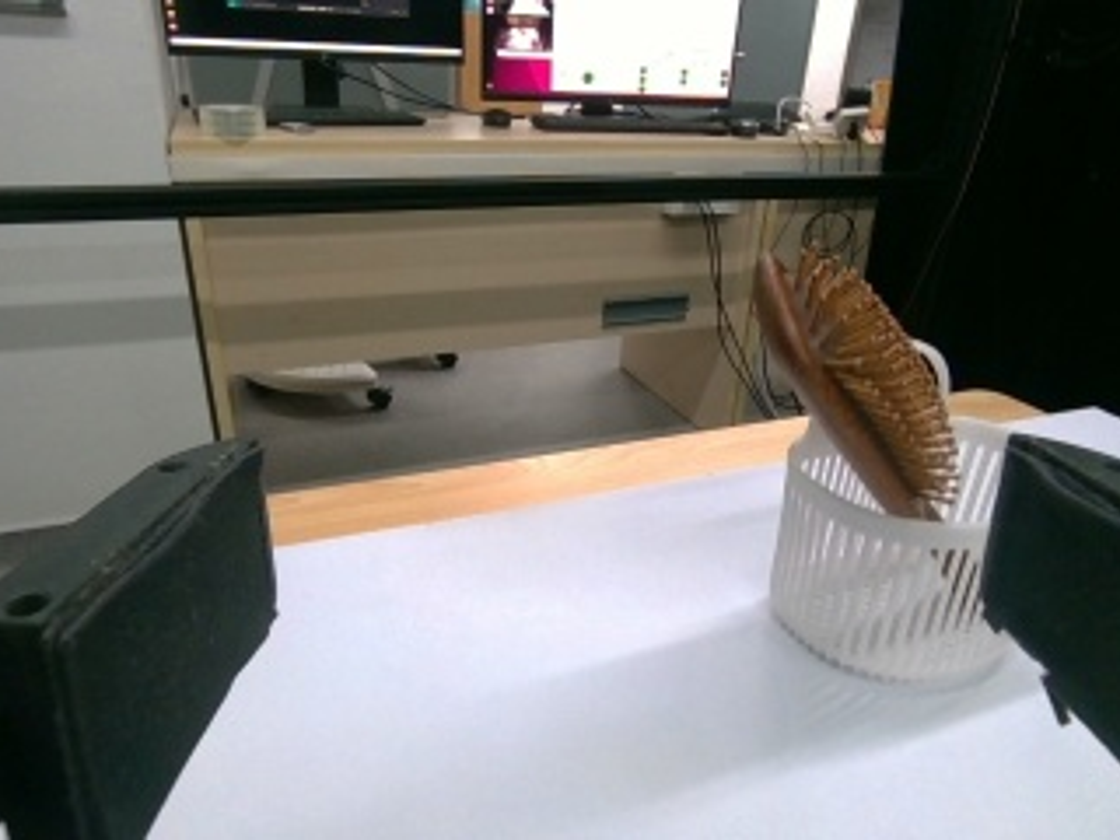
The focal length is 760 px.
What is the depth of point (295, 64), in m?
1.784
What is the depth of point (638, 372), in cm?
225.5
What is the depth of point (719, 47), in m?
1.786
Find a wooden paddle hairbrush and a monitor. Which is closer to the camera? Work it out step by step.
Wooden paddle hairbrush: pixel (859, 376), depth ≈ 28.0 cm
Monitor: pixel (589, 54), depth ≈ 171.6 cm
Depths: 28.0 < 171.6
Closer to the camera: wooden paddle hairbrush
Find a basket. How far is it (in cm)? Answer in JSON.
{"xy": [873, 586], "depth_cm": 33.5}
